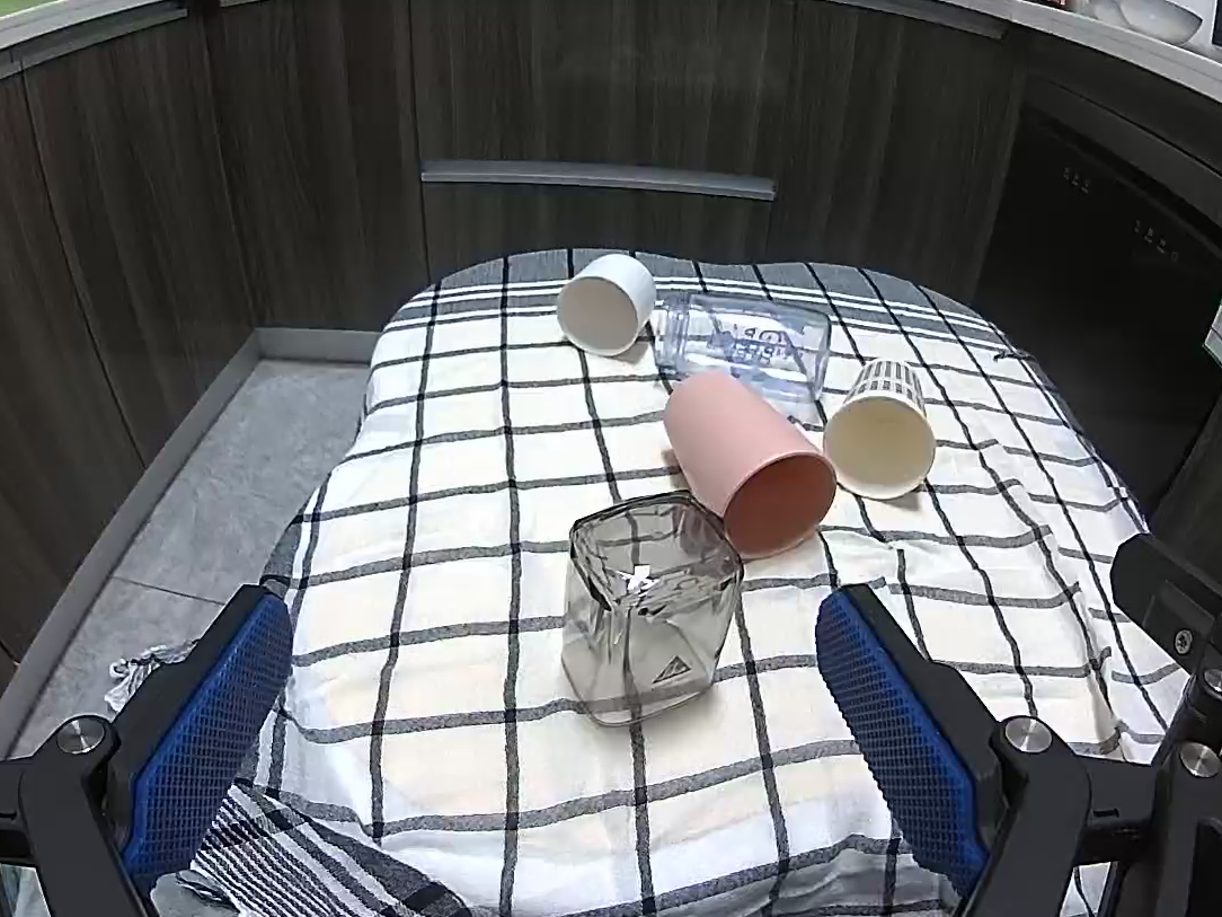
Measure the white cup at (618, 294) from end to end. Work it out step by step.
Real size ≈ 8.2 cm
Edges: (571, 342), (645, 268)
Size in the image = √((645 − 571)² + (342 − 268)²) = 105 px
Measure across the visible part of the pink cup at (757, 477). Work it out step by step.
Real size ≈ 11.9 cm
Edges: (676, 389), (809, 534)
Size in the image = √((809 − 676)² + (534 − 389)²) = 197 px
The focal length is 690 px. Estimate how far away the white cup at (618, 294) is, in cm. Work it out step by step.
Distance from the camera = focal length × real size / size in the image = 690 × 8.2 / 105 = 53.9 cm
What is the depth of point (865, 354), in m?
0.552
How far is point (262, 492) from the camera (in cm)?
109.8
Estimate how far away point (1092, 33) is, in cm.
59.9
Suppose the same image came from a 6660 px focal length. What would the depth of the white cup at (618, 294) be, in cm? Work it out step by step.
Distance from the camera = focal length × real size / size in the image = 6660 × 8.2 / 105 = 520.1 cm
